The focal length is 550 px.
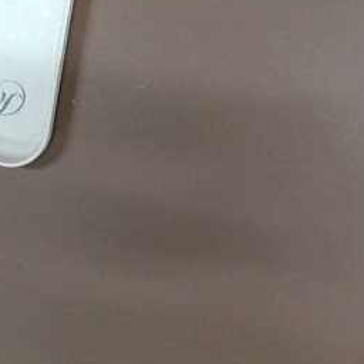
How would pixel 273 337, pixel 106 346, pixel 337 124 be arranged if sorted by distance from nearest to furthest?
pixel 337 124 → pixel 273 337 → pixel 106 346

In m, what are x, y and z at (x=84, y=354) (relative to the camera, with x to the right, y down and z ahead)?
(-0.081, 0.144, 0.454)

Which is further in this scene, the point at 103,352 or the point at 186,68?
the point at 103,352

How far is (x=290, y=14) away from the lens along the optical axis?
375mm

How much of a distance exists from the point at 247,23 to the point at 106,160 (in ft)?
0.469

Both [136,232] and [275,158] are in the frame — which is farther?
[136,232]

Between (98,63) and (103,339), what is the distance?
217 mm

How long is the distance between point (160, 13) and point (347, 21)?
0.129m

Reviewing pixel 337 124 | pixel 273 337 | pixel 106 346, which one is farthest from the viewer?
pixel 106 346

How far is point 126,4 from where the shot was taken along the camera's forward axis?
1.327 ft

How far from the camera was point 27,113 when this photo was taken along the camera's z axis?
43.3 centimetres

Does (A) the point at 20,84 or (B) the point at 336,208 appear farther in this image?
(A) the point at 20,84

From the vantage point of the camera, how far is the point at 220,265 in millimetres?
412

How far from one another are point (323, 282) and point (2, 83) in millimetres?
283

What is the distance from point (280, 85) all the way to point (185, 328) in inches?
7.76

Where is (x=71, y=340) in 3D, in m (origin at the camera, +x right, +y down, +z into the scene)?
(-0.091, 0.132, 0.455)

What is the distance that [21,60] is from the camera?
1.405 ft

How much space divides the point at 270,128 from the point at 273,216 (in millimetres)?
63

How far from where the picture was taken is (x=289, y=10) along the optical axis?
375 mm

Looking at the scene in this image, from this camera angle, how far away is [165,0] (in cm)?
39.6

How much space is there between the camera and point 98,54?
0.414 metres

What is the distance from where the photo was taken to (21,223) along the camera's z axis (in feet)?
1.481

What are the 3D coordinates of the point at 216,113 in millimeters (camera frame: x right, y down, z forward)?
(25, -48, 397)
